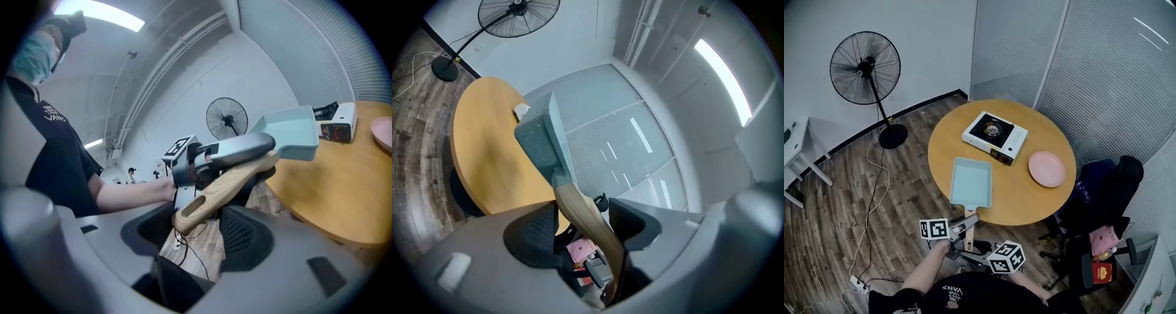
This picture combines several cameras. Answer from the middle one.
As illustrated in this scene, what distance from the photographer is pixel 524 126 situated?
0.207ft

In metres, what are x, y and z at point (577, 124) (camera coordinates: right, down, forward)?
(-0.158, -0.475, 1.306)

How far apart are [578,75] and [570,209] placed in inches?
84.45

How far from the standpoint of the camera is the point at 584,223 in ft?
0.23

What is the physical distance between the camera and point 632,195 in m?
1.19

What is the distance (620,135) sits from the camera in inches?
51.16

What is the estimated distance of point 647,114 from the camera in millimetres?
1376

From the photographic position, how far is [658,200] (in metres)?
1.18

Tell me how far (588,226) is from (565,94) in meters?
1.79

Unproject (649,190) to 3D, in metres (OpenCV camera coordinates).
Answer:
(0.930, 0.513, 1.203)

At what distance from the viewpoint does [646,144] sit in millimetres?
1298

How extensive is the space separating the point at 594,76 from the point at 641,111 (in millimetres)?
1114

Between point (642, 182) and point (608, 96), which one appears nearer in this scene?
point (642, 182)

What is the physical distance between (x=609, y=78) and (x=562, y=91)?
3.088 feet

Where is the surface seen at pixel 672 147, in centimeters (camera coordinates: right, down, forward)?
(151.3, -17.3, 130.5)

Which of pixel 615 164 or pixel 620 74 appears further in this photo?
pixel 620 74

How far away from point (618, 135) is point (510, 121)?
1265mm

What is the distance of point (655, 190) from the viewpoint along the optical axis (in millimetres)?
1204

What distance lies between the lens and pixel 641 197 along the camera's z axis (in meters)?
1.19

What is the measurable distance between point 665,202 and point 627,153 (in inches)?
42.70
